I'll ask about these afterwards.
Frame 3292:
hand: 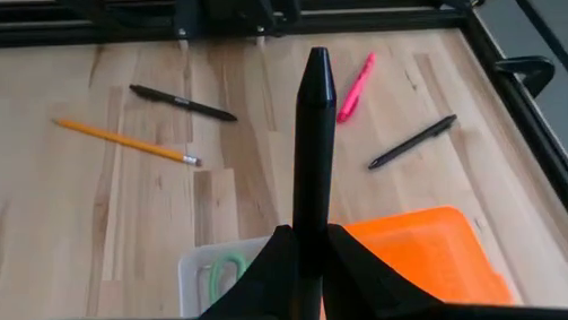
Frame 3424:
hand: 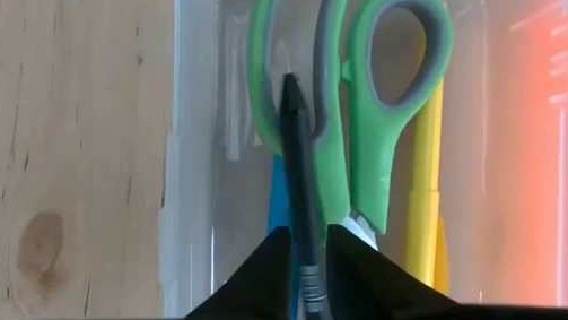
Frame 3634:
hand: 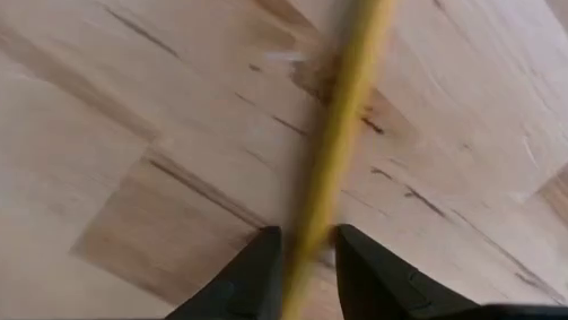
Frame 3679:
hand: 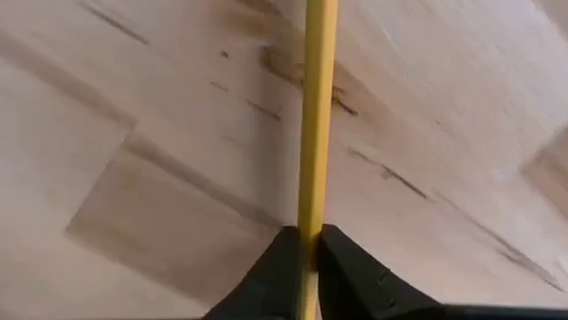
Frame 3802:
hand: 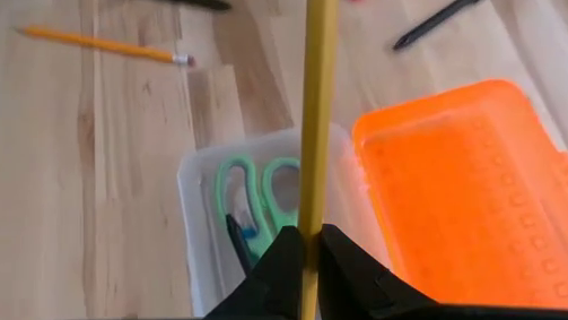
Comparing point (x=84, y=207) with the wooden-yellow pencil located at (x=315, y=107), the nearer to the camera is the wooden-yellow pencil located at (x=315, y=107).
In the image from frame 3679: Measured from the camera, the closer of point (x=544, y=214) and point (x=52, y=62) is point (x=52, y=62).
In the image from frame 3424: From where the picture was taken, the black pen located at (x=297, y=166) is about 4.5 inches away.
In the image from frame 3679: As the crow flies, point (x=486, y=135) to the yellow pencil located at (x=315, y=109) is 2.3 inches.
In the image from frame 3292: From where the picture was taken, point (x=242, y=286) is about 2.6 inches away.
